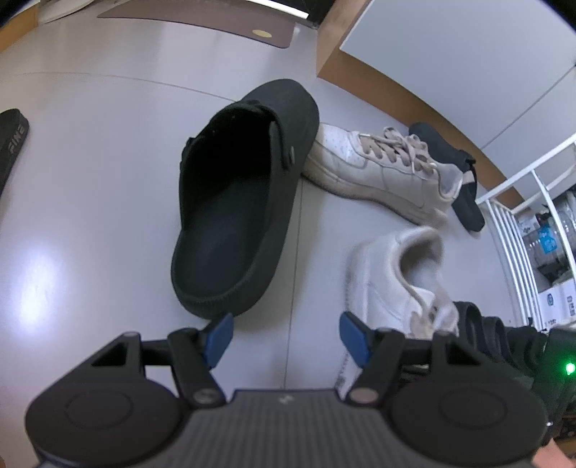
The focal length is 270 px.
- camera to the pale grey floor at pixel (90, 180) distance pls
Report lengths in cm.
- 20.6 cm
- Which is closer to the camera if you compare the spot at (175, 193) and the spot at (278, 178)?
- the spot at (278, 178)
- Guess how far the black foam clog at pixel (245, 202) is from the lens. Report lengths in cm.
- 22.9 cm
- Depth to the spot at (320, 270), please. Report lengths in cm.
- 27.4 cm
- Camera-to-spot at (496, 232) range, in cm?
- 54.1 cm
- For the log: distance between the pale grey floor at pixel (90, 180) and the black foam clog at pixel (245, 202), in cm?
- 16.7 cm
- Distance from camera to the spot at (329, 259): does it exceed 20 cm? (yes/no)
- yes
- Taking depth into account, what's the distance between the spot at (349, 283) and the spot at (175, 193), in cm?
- 20.2 cm
